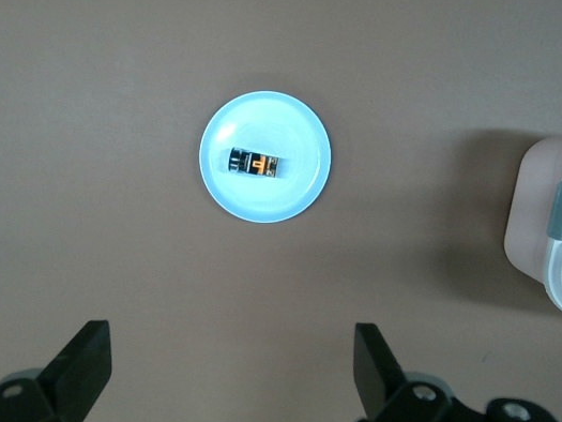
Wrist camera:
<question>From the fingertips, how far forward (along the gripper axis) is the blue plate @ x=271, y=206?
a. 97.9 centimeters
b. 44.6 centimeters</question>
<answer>b</answer>
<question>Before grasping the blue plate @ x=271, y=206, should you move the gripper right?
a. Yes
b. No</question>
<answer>a</answer>
